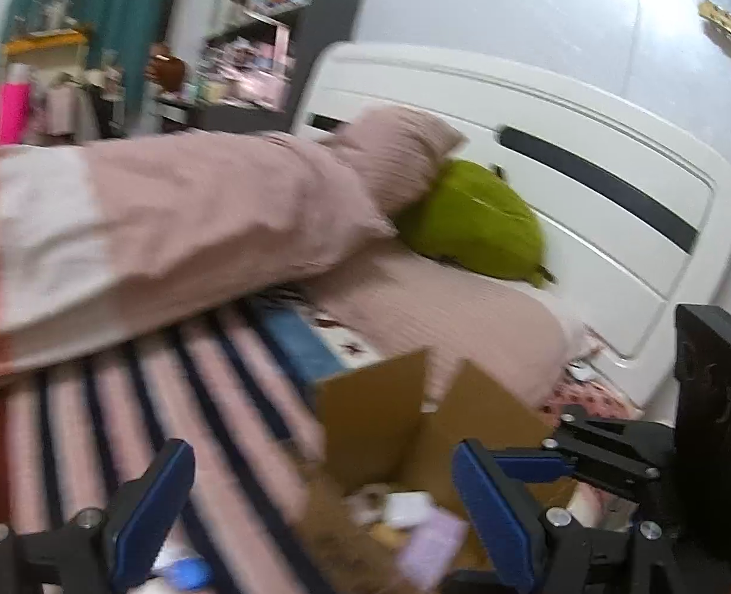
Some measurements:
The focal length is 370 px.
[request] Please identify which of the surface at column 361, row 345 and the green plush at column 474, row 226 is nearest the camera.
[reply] That's the surface at column 361, row 345.
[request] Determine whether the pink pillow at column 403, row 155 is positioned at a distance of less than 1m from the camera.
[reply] Yes.
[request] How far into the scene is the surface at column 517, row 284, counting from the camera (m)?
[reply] About 0.691m.
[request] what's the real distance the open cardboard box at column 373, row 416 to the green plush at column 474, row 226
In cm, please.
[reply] Around 50.0cm.
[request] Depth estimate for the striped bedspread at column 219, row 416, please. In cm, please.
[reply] About 38.5cm.
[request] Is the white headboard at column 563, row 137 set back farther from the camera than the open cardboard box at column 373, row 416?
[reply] Yes.
